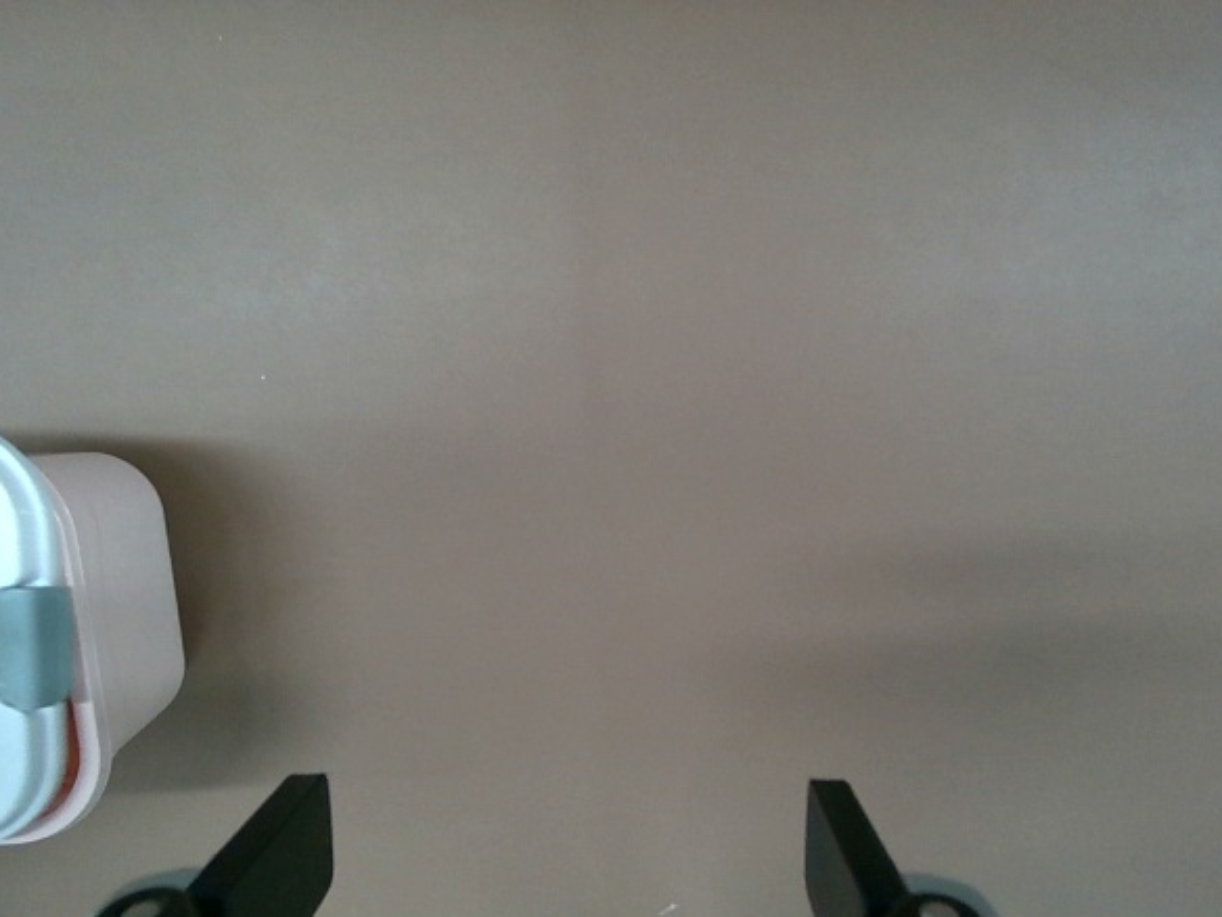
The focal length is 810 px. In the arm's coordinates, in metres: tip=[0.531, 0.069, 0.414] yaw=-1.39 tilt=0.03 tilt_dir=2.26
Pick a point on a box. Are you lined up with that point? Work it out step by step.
Box: at (111, 608)
Spot straight below the gripper: (624, 515)
Offset right in the image ~ -0.303 m
Offset up in the image ~ -0.039 m
Image right, in the arm's axes = (cos(yaw), sin(yaw)) = (cos(-1.39), sin(-1.39)) = (0.180, -0.984)
Image up, in the arm's axes = (-sin(yaw), cos(yaw)) = (0.984, 0.180)
Move = offset right * image right + offset up * image up = -0.303 * (0.180, -0.984) + (-0.039) * (0.984, 0.180) = (-0.093, 0.291) m
Target = tip + move = (0.531, 0.069) + (-0.093, 0.291) = (0.438, 0.360) m
Distance to move = sqrt((-0.093)**2 + 0.291**2) = 0.305 m
Lined up (within 0.02 m)? 0.305 >= 0.02, so no
